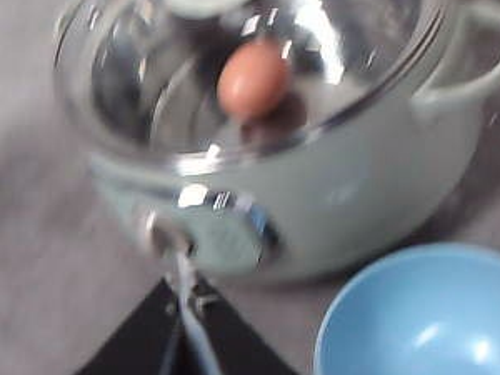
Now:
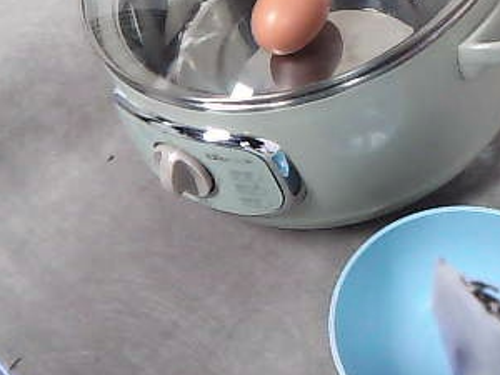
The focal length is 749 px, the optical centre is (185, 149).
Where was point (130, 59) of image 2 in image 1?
[106, 133]
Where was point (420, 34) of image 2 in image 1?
[373, 87]
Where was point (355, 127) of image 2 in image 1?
[323, 178]
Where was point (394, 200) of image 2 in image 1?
[367, 249]
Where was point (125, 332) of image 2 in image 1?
out of view
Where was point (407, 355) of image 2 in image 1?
out of view
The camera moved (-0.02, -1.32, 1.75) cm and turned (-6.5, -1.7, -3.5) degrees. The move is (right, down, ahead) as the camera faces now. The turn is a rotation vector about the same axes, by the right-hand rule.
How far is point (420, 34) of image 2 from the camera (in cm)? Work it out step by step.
In image 1: (373, 87)
Lens distortion: small
Corrected for the turn = (373, 87) rotated by (6.5, 1.7, 3.5) degrees = (406, 12)
Disparity in y = 12 − 34 = -22 px
Pixels from centre = 12 − 149 = -137 px
Depth = (focal length × move down − pixels from centre × move ahead) / disparity = (749 × (-1.32) − (-137) × 1.75) / (-22) = (-988.68 − (-239.75)) / (-22) = -748.93 / (-22) = 34.0 cm
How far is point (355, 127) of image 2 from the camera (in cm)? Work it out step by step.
In image 1: (323, 178)
Lens distortion: small
Corrected for the turn = (323, 178) rotated by (6.5, 1.7, 3.5) degrees = (347, 102)
Disparity in y = 102 − 127 = -25 px
Pixels from centre = 102 − 149 = -47 px
Depth = (focal length × move down − pixels from centre × move ahead) / disparity = (749 × (-1.32) − (-47) × 1.75) / (-25) = (-988.68 − (-82.25)) / (-25) = -906.43 / (-25) = 36.3 cm
